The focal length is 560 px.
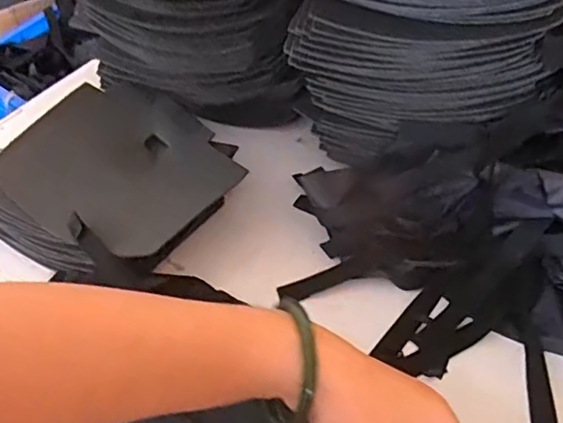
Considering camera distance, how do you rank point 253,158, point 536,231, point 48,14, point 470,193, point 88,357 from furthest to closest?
point 48,14 → point 253,158 → point 470,193 → point 536,231 → point 88,357

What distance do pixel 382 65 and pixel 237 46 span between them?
16.1cm

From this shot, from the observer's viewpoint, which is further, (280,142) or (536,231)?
(280,142)

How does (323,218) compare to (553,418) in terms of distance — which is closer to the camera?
(553,418)

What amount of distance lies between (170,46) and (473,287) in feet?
1.311

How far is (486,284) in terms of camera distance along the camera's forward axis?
0.531m

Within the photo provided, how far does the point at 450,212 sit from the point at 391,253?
77 mm

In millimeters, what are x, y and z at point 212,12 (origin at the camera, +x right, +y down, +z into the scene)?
(-72, -206, 584)

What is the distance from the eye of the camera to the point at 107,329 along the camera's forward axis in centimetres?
26.7

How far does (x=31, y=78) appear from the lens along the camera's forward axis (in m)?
1.005

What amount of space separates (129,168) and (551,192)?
40.4 centimetres

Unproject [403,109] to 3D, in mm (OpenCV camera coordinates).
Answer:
(120, -101, 559)

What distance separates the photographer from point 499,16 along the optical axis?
48.8 cm

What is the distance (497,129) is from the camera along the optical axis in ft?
1.771

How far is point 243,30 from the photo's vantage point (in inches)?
23.26

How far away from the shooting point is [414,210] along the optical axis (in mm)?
582

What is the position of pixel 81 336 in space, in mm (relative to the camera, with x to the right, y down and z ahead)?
(-94, 59, 263)

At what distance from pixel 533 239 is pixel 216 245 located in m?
0.305

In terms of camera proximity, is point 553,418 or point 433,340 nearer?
point 553,418

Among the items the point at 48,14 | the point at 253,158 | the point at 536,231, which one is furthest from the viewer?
the point at 48,14

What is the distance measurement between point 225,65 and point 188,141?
0.092 meters

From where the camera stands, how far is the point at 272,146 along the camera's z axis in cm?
66.9

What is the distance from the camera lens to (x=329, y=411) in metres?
0.299
